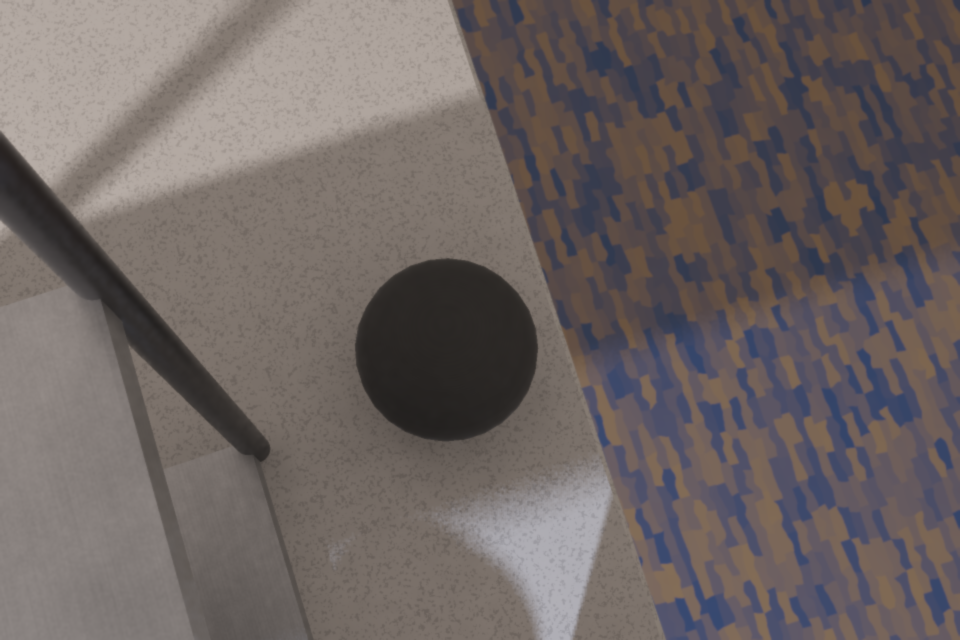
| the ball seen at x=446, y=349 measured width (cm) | 6 |
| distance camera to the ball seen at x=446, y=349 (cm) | 42 |
